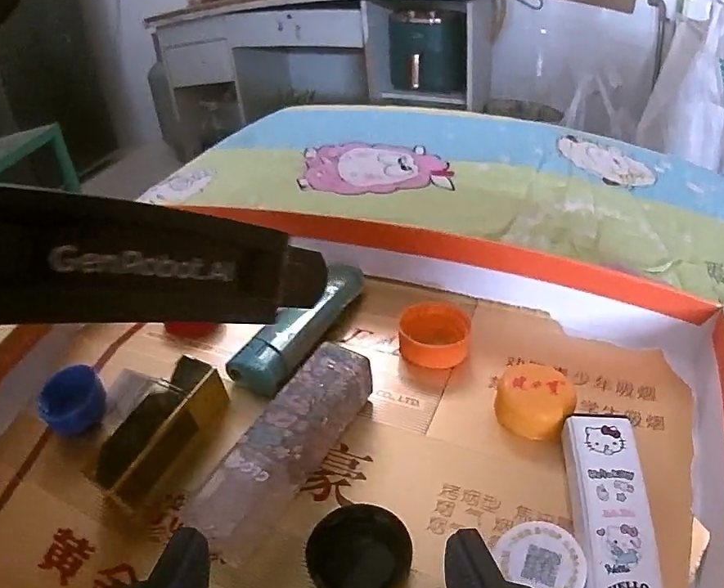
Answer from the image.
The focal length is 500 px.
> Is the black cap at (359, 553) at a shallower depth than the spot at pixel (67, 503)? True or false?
true
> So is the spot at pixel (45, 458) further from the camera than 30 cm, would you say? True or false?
false
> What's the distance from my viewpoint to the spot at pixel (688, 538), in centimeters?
around 12.5 cm
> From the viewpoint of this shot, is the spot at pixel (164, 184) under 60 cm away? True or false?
true
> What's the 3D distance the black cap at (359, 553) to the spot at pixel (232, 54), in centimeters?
around 185.1 cm
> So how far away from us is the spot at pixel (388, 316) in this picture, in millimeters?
around 223 mm
